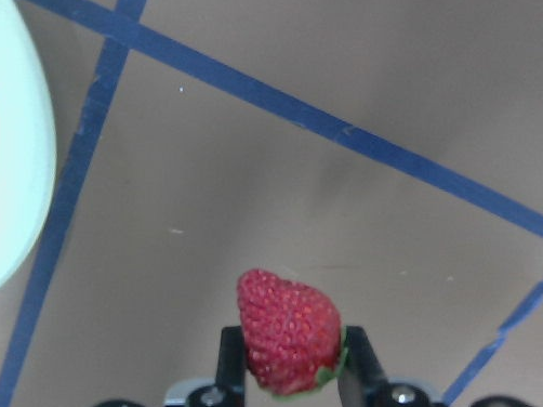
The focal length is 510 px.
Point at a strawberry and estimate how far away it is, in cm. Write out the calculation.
Position in the image: (290, 319)
Edge pixels: (243, 336), (340, 322)
Size in the image = sqrt((340 - 243)^2 + (336 - 322)^2) = 98 px
Actual size ≈ 2.9 cm
Depth = focal length * actual size / size in the image = 510 * 2.9 / 98 = 15.1 cm
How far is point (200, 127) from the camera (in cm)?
21.4
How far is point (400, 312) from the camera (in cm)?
26.9
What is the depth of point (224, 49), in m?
0.199
